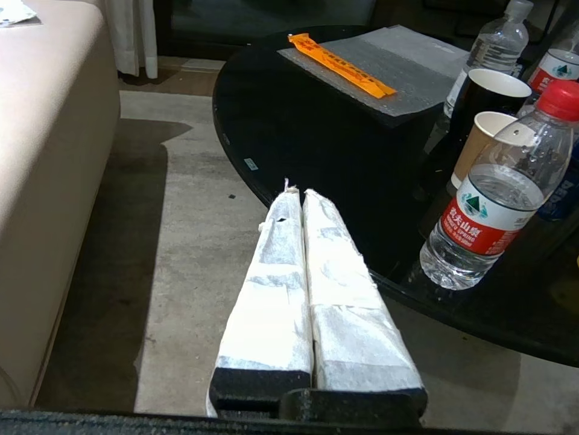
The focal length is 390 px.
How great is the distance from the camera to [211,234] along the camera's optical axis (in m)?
0.991

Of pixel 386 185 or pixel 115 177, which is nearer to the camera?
pixel 386 185

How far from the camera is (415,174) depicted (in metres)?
0.567

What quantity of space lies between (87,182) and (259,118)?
1.206 ft

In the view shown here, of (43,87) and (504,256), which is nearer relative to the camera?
(504,256)

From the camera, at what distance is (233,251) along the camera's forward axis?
3.162 feet

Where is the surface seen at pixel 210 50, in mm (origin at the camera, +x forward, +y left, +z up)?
(1711, 356, 737)

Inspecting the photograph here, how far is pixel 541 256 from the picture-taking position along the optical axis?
0.482m

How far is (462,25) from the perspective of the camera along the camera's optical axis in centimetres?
183.3

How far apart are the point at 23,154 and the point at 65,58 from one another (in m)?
0.270

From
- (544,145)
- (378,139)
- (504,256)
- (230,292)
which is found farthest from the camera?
(230,292)

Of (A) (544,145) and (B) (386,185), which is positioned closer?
(A) (544,145)

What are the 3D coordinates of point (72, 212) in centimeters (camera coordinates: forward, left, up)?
(63.4, 36.9, 0.8)

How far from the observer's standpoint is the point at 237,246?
0.976m

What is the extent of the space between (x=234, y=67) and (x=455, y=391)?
769mm

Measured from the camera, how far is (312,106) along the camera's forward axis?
0.667 m

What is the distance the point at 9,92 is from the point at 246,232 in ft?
1.973

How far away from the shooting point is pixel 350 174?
0.540m

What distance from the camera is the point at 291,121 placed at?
618 millimetres

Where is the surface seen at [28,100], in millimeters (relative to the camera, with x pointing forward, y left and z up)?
(540, 381, 170)

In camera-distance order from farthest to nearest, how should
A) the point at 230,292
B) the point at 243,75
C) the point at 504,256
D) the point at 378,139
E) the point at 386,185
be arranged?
the point at 230,292 → the point at 243,75 → the point at 378,139 → the point at 386,185 → the point at 504,256

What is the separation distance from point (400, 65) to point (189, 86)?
0.954m

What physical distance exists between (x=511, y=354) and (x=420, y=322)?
0.674 feet
